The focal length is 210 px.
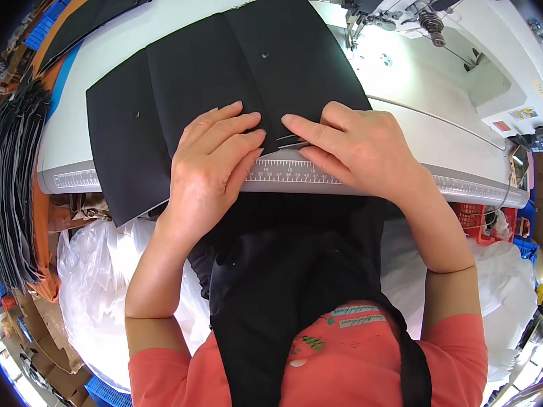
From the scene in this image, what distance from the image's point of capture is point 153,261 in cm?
20.6

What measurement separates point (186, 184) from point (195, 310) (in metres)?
0.41

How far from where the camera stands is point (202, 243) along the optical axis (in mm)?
444

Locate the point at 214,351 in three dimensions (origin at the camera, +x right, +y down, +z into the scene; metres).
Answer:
(-0.064, 0.159, 0.178)

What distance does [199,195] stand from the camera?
6.49 inches

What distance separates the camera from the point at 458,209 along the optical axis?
0.49 m

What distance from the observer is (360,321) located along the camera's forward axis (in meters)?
0.20

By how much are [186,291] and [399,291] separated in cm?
53.1

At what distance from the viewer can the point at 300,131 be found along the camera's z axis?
184 millimetres

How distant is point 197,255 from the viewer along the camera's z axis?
45.6 centimetres

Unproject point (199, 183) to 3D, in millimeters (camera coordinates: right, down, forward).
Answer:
(-58, -16, 159)

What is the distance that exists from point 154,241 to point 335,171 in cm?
20.5

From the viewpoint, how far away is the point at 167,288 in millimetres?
236

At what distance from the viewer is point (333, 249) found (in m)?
0.36

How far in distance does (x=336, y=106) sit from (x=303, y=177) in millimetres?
87

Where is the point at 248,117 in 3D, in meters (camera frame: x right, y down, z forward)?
(-0.023, -0.084, 0.190)

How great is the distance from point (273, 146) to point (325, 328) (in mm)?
217

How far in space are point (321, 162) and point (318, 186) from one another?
0.06 m
